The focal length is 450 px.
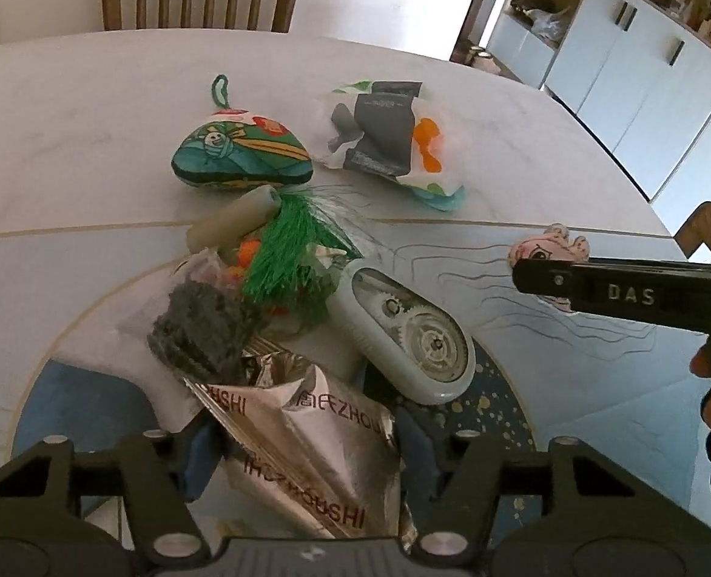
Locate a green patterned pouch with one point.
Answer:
[241,154]

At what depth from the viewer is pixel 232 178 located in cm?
23.5

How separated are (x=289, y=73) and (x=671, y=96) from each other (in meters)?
1.949

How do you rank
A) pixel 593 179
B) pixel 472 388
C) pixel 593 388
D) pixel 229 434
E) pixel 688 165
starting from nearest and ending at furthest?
pixel 229 434 < pixel 472 388 < pixel 593 388 < pixel 593 179 < pixel 688 165

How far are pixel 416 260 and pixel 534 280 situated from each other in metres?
0.078

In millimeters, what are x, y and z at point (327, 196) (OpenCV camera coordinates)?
(-16, -57, 276)

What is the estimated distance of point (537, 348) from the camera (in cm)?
24.6

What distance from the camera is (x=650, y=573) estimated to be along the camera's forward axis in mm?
45

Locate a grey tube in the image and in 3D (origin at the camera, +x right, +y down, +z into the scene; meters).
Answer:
(232, 220), at (-0.056, -0.031, 0.201)

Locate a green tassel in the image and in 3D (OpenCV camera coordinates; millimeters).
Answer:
(286, 257), at (-28, -13, 186)

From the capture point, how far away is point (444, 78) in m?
0.448

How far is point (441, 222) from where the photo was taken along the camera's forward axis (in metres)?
0.290

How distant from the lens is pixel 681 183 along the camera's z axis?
5.056 feet

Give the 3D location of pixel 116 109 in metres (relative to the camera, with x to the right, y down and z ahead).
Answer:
(-0.174, -0.136, 0.285)

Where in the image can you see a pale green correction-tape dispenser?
[407,336]

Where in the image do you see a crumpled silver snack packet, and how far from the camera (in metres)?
(310,445), 0.120 metres

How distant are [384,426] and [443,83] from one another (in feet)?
1.344

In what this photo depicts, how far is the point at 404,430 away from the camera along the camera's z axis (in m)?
0.127

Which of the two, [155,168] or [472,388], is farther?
[155,168]

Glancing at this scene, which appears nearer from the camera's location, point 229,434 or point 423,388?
point 229,434

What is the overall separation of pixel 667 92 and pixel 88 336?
2.199 meters

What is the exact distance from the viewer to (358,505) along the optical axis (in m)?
0.115
